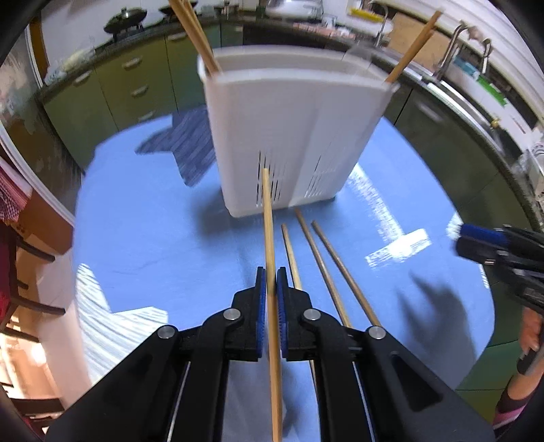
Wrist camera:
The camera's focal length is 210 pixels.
Q: Can you tell how far the white holder at [292, 136] is from the camera? Answer in mm.
A: 138
Q: If I'm looking through this camera, how far away is the blue table at [153, 221]? Answer in mm.
A: 218
Q: The surface at [417, 152] further away than the surface at [408, 146]? Reply YES or NO.
A: YES.
Q: Please tell me the depth of the surface at [367, 212] as seen from the camera. Answer in mm.
A: 247
Q: From this vantage point, how far off is the surface at [244, 307]? Answer in mm.
A: 85
Q: 30 millimetres — is the surface at [290, 317] closer than that to the camera? Reply YES or NO.
A: NO.
Q: What's the distance from my viewpoint to the surface at [353, 177]? Answer in mm.
A: 273
Q: I need the actual distance from the white holder at [292, 136] to the blue table at [153, 221], not the on-screen one. Answer in mm.
A: 182
